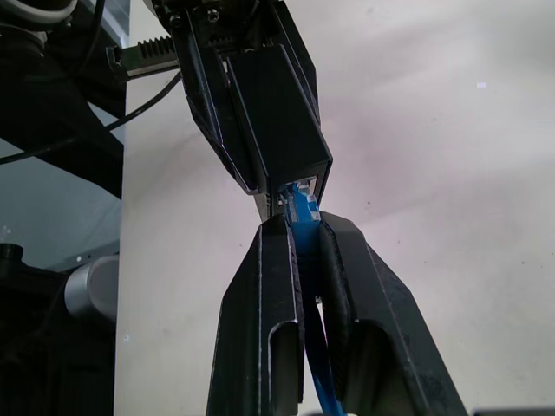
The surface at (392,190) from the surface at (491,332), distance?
9.4 cm
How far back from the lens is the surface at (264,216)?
11.3 cm
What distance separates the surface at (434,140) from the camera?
22.4 cm
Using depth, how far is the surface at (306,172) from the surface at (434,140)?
16.4 cm
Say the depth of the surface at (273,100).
9.9 cm
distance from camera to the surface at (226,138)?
10.3 cm
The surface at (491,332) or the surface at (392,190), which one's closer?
the surface at (491,332)
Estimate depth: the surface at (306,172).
9.6 cm
